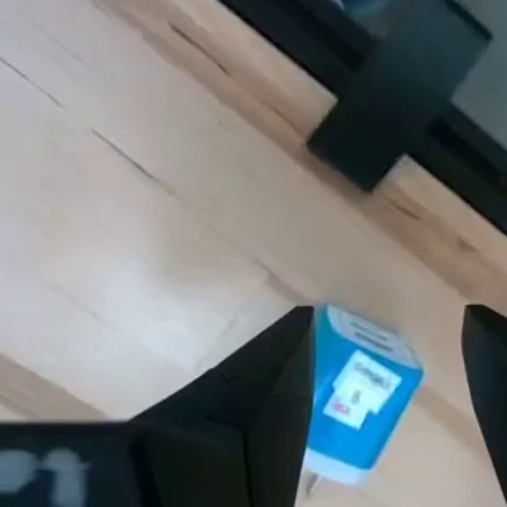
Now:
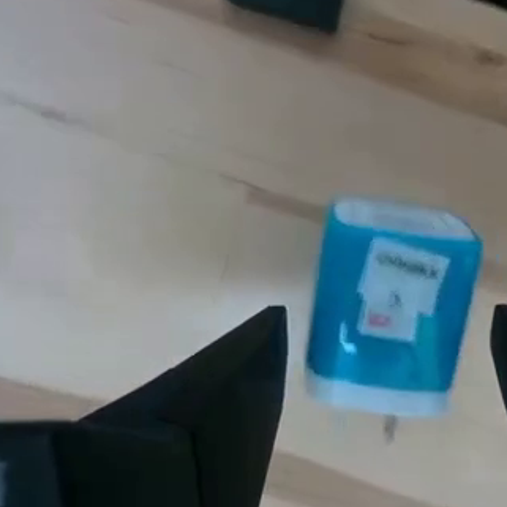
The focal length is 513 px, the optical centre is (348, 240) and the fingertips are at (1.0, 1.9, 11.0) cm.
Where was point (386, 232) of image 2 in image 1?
[364, 348]
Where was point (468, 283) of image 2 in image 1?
[406, 398]
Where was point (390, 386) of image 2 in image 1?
[332, 455]
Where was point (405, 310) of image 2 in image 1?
[360, 406]
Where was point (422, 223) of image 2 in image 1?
[385, 345]
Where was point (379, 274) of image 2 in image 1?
[351, 376]
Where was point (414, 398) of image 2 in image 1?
[345, 469]
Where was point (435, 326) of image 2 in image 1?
[375, 422]
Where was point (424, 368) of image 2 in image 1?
[358, 450]
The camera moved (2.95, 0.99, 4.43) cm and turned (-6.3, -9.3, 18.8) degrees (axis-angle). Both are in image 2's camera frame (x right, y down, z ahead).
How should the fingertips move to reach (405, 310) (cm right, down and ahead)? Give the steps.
In image 1: (360, 406)
Lens distortion: small
Without the rotation = (360, 406) rotated by (6.3, 9.3, -18.8) degrees = (486, 324)
Disparity in x = 486 − 405 = 81 px
Pixels from centre = 486 − 348 = 138 px
Depth = (focal length × move right − pixels from centre × move ahead) / disparity = (513 × 2.95 − 138 × 4.43) / 81 = (1513.35 − 611.34) / 81 = 902.01 / 81 = 11.1 cm
Right of the camera = (x − centre x) × depth / focal length = (405 − 348) × 11.1 / 513 = 1.2 cm
Down from the camera = (y − centre y) × depth / focal length = (310 − 240) × 11.1 / 513 = 1.5 cm
Offset = (right, down, depth) − fingertips = (1.2, 1.5, 11.1) − (1.0, 1.9, 11.0) = (0.2, -0.4, 0.1) cm
If I closed now, would that point be between the fingertips? yes
